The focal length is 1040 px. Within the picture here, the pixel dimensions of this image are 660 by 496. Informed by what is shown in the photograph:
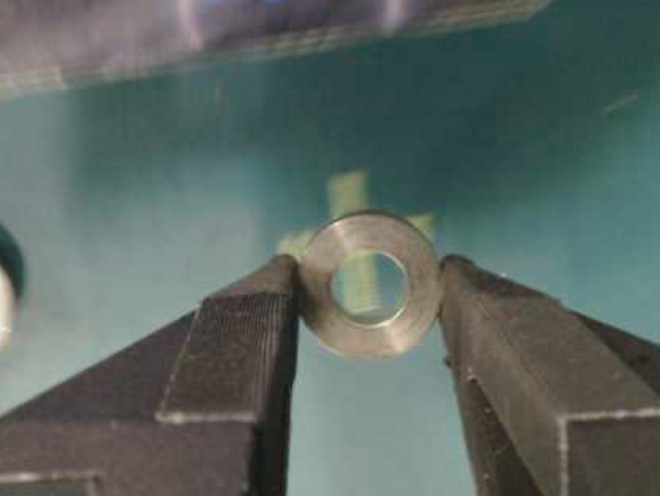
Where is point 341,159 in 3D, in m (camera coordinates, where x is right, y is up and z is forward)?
(0.002, 0.016, 0.192)

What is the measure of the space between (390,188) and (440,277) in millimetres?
45

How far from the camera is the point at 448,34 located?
0.613ft

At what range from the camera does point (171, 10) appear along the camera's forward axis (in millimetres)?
162

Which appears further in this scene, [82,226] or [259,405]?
[82,226]

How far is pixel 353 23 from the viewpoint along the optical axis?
166 millimetres

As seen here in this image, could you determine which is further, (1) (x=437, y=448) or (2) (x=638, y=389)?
(1) (x=437, y=448)

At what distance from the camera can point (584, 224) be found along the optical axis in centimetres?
19.8

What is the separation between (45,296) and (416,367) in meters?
0.07

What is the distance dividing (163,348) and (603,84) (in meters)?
0.11

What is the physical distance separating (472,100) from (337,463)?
0.251 feet

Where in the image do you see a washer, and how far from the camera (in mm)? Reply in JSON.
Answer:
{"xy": [366, 282], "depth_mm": 199}

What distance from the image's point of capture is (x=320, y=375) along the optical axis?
203mm

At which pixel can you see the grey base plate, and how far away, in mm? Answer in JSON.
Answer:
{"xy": [208, 37], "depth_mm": 164}

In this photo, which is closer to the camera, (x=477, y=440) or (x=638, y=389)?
(x=638, y=389)

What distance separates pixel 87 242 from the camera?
19.4cm

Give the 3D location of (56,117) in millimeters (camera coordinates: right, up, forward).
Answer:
(-50, 24, 188)

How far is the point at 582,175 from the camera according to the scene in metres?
0.20

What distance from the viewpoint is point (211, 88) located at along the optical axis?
0.616 feet
